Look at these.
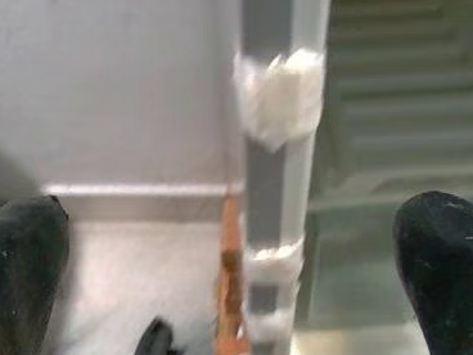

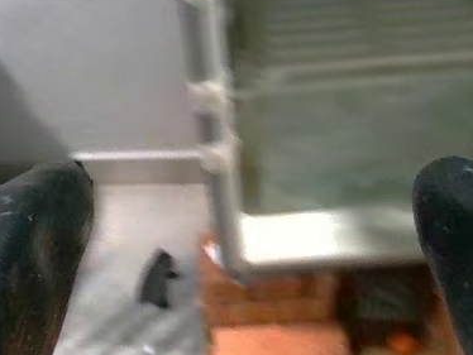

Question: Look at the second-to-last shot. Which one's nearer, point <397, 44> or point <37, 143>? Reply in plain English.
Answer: Point <397, 44> is the nearer one.

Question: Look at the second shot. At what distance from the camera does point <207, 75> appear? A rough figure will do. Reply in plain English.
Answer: Roughly 51 cm.

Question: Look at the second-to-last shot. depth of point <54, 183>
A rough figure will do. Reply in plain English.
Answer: Roughly 91 cm.

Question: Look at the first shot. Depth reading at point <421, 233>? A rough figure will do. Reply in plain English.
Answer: About 9 cm.

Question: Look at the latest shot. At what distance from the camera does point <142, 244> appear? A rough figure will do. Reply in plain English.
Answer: It's 107 cm away.

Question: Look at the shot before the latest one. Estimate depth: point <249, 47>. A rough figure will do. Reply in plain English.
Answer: It's roughly 19 cm from the lens.

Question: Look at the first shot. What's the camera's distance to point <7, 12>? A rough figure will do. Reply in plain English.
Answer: Roughly 69 cm.

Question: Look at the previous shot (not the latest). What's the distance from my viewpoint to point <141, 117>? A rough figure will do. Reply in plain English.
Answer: Approximately 81 cm.

